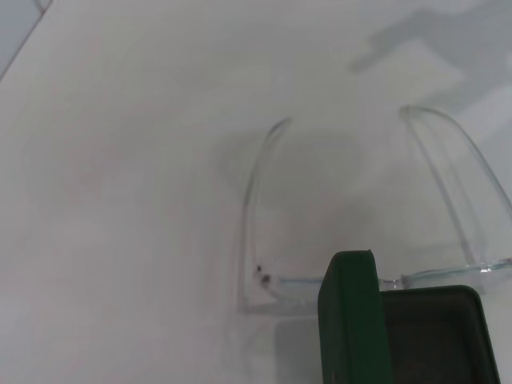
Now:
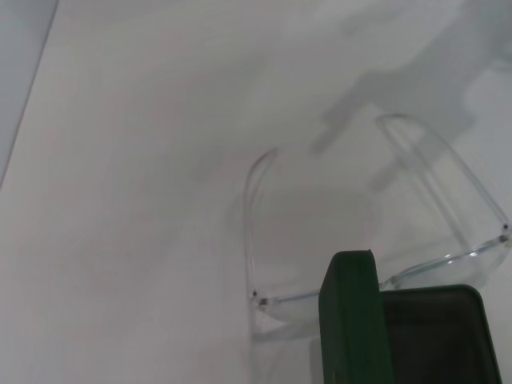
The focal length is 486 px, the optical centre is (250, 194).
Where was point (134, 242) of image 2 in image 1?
[172, 71]
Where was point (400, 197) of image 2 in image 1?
[432, 98]
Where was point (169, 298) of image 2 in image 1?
[193, 126]
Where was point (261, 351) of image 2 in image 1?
[264, 189]
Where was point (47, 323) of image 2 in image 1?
[74, 116]
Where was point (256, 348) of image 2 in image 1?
[261, 185]
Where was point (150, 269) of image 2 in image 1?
[182, 98]
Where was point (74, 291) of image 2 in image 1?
[106, 97]
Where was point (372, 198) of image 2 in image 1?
[406, 93]
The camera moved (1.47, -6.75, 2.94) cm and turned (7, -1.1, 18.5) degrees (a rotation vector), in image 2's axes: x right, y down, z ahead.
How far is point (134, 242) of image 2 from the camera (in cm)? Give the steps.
In image 1: (172, 71)
Lens distortion: small
Without the rotation = (172, 71) rotated by (-7, 1.1, -18.5) degrees = (158, 161)
Disparity in y = 161 - 242 = -81 px
Pixels from centre = 161 - 194 = -33 px
Depth = (focal length * move down - pixels from centre * move ahead) / disparity = (486 * (-6.75) - (-33) * 2.94) / (-81) = (-3280.5 - (-97.02)) / (-81) = -3183.48 / (-81) = 39.3 cm
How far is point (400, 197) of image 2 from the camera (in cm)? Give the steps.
In image 1: (432, 98)
Lens distortion: small
Without the rotation = (432, 98) rotated by (-7, 1.1, -18.5) degrees = (408, 104)
Disparity in y = 104 - 197 = -93 px
Pixels from centre = 104 - 194 = -90 px
Depth = (focal length * move down - pixels from centre * move ahead) / disparity = (486 * (-6.75) - (-90) * 2.94) / (-93) = (-3280.5 - (-264.6)) / (-93) = -3015.9 / (-93) = 32.4 cm
